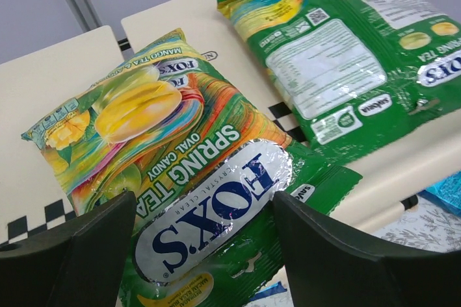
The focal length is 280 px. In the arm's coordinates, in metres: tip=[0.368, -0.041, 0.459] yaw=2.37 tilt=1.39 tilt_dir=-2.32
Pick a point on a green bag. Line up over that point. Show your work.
Green bag: at (370, 61)
Going straight down, the gripper lands at: (205, 193)
Error right in the picture ≈ 0.104 m
Error up in the picture ≈ 0.083 m
Picture right, in the arm's axes = (cos(yaw), sin(yaw)) = (cos(2.37), sin(2.37)) = (-0.717, 0.697)
Picture up, in the arm's axes = (-sin(yaw), cos(yaw)) = (-0.697, -0.717)
Move = error right × picture right + error up × picture up = 0.104 × (-0.717, 0.697) + 0.083 × (-0.697, -0.717) = (-0.132, 0.013) m
Target = tip + move = (0.368, -0.041) + (-0.132, 0.013) = (0.236, -0.028) m
Length of the move = √((-0.132)² + 0.013²) = 0.133 m
Lined up before moving (within 0.02 m)? 0.133 ≥ 0.02, so no
